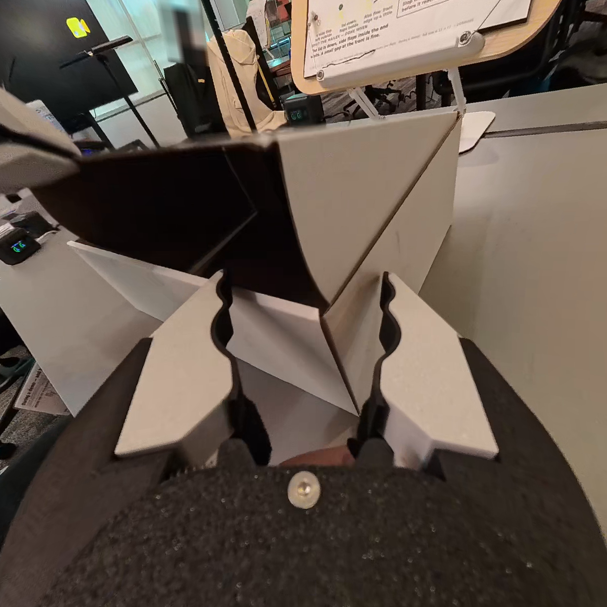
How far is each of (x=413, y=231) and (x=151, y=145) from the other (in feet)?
19.452

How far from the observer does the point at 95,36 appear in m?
2.913

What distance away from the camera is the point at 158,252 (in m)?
0.194

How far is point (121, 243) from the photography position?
0.215 metres

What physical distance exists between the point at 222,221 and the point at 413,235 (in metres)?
0.129

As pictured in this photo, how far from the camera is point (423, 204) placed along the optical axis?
193 millimetres

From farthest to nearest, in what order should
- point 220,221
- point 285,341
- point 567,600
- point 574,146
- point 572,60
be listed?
point 572,60 → point 574,146 → point 285,341 → point 220,221 → point 567,600

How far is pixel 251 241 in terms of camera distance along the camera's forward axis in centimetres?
11.9

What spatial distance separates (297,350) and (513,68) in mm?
1913

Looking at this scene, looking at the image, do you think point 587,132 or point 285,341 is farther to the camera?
point 587,132

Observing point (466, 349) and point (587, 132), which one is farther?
point (587, 132)

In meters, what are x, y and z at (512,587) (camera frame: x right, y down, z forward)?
(0.030, 0.040, 0.039)

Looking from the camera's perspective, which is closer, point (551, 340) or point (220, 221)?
point (220, 221)

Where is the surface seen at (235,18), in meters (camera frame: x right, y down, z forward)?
(-1.211, -5.077, 4.878)

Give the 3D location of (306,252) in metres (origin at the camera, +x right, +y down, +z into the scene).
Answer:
(0.001, -0.019, 0.102)

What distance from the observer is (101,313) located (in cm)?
37.6

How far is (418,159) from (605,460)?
187 mm

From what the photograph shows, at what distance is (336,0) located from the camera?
375mm

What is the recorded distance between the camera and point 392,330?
9.9cm

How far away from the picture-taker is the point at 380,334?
0.109 meters

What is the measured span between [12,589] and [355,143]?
0.474 feet

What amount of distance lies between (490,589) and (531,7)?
453 mm

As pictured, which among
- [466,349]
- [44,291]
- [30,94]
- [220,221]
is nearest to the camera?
[466,349]
